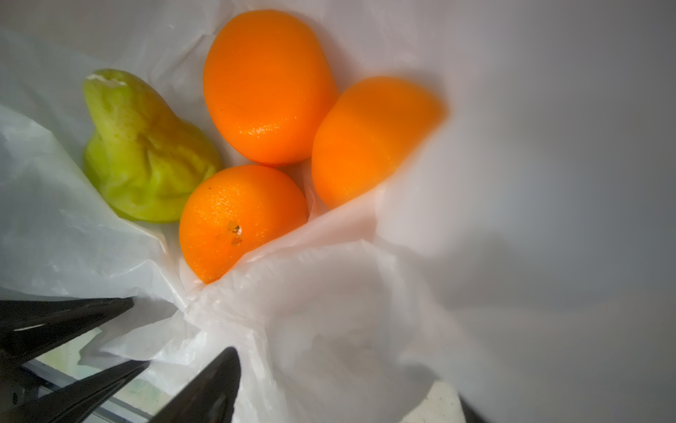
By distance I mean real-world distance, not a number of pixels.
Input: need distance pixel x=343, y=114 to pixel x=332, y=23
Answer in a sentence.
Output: The real-world distance between pixel x=343, y=114 and pixel x=332, y=23 is approximately 3.2in.
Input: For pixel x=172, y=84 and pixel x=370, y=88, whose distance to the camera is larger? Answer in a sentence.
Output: In terms of distance to the camera, between pixel x=172, y=84 and pixel x=370, y=88 the larger belongs to pixel x=172, y=84.
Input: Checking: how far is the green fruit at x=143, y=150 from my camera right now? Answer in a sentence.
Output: Relative to the camera, the green fruit at x=143, y=150 sits at a depth of 4.8in.
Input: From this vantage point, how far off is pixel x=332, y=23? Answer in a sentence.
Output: The distance between the lens and pixel x=332, y=23 is 5.9in.
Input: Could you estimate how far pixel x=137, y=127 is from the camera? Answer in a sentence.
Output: Pixel x=137, y=127 is at a depth of 4.6in.
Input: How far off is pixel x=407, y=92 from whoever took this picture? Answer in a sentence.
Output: The range from the camera to pixel x=407, y=92 is 4.4in.
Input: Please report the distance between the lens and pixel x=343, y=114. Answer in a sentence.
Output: The distance from the camera to pixel x=343, y=114 is 4.3in.
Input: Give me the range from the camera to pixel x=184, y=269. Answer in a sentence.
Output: Pixel x=184, y=269 has a depth from the camera of 6.0in.
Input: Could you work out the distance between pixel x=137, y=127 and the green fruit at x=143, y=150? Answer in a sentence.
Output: Taking depth into account, pixel x=137, y=127 and the green fruit at x=143, y=150 are 0.4in apart.
